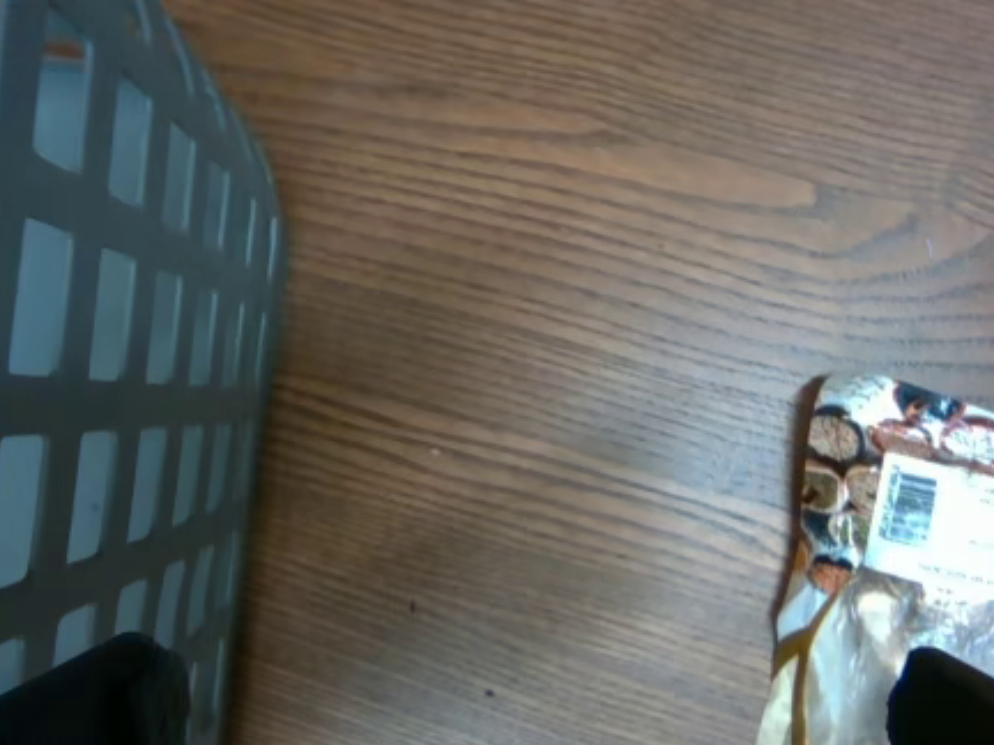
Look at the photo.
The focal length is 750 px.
Query: What lateral correction lines the TCP up with the grey basket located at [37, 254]? Report lengths in mm. A rough figure will do. Don't use digits.
Result: Eighty-eight millimetres to the left
Query: With 30 millimetres more along my pointing direction, would I still be short of the grey basket?
Result: Yes
